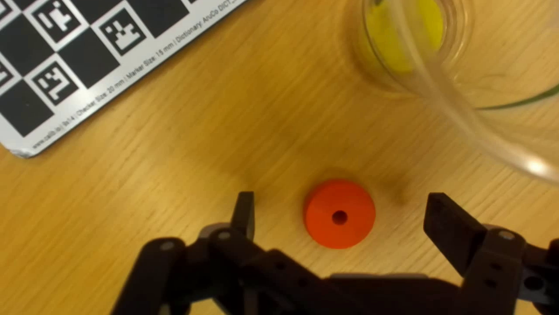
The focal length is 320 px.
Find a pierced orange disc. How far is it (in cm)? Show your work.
Pixel: (322, 214)
Opposite edges: (303, 213), (375, 213)
Apparent size = 375 − 303 = 72 px
True size ≈ 3.7 cm
Distance from the camera = focal length × true size ÷ apparent size = 320 × 3.7 ÷ 72 = 16.4 cm
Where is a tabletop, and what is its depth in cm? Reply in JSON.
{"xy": [109, 197], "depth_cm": 16.9}
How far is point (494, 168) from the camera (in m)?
0.17
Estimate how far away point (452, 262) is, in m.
0.14
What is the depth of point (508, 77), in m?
0.16
